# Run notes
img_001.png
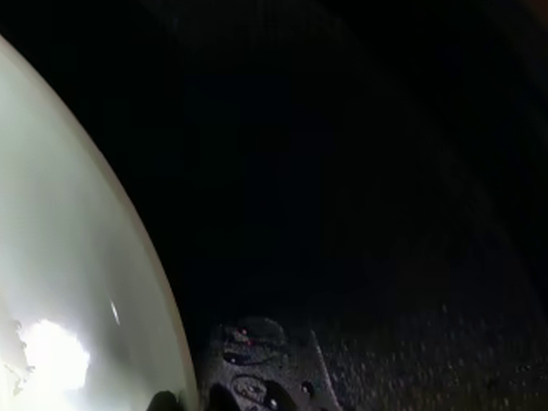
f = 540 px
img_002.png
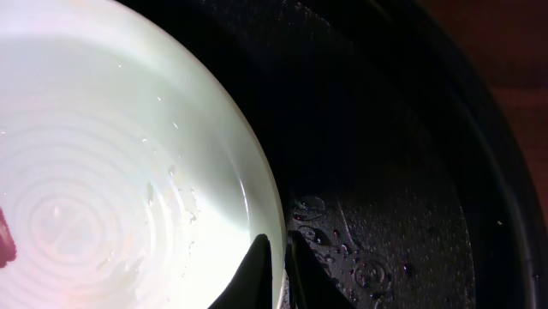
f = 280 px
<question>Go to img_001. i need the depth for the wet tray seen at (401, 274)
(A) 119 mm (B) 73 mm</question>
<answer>A</answer>
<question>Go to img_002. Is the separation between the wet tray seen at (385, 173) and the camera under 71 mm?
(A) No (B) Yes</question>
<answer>A</answer>
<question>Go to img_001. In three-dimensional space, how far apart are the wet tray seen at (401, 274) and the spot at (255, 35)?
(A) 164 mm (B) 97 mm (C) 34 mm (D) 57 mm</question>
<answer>D</answer>
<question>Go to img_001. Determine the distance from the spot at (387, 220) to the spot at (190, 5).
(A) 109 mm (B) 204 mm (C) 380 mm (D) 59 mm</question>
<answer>D</answer>
